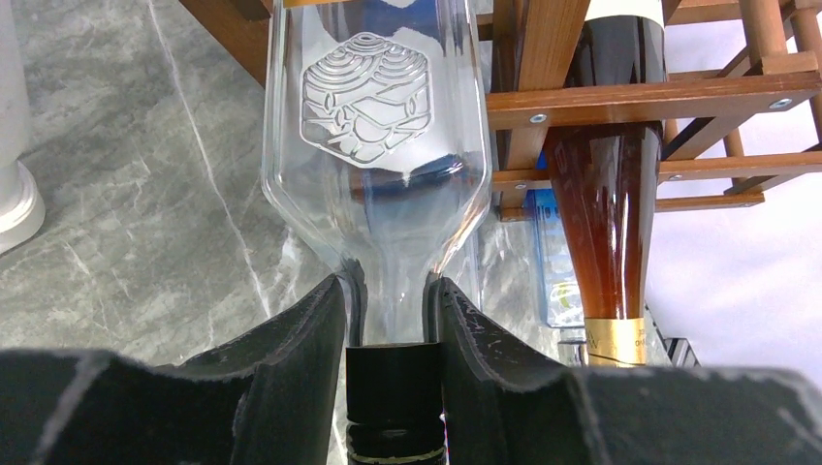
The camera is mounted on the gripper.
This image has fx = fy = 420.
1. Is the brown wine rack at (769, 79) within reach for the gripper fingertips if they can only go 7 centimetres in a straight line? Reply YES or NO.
NO
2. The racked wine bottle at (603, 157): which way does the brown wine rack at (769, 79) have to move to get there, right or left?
Left
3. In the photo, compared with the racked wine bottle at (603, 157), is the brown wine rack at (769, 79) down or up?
Up
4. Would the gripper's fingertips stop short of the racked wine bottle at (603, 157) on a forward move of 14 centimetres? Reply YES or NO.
NO
